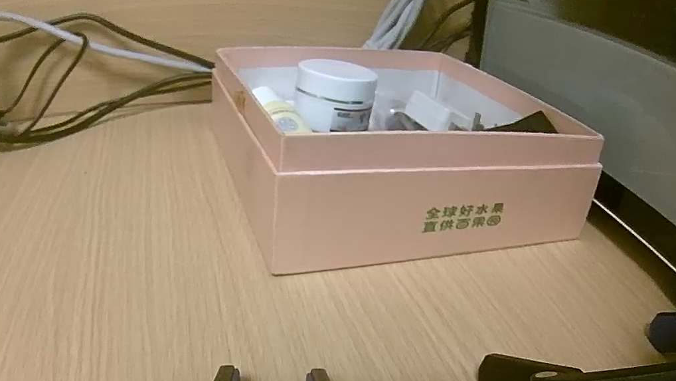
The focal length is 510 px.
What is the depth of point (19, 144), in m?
0.373
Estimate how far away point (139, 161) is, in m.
0.343
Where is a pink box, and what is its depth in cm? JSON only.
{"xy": [328, 201], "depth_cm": 21.6}
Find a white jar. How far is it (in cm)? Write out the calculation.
Pixel: (335, 93)
Edges: (296, 93), (373, 99)
Apparent size = √((373 − 296)² + (99 − 93)²) = 77 px
Physical size ≈ 4.9 cm
Depth = focal length × physical size ÷ apparent size = 510 × 4.9 ÷ 77 = 32.5 cm
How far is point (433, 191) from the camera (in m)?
0.224
